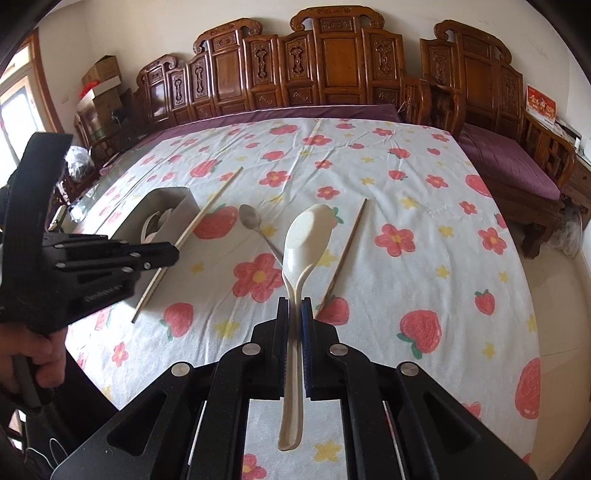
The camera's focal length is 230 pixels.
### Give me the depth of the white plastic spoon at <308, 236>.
12.9 centimetres

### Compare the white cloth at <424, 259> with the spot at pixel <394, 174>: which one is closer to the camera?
The white cloth at <424, 259>

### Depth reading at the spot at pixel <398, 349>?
19.1 centimetres

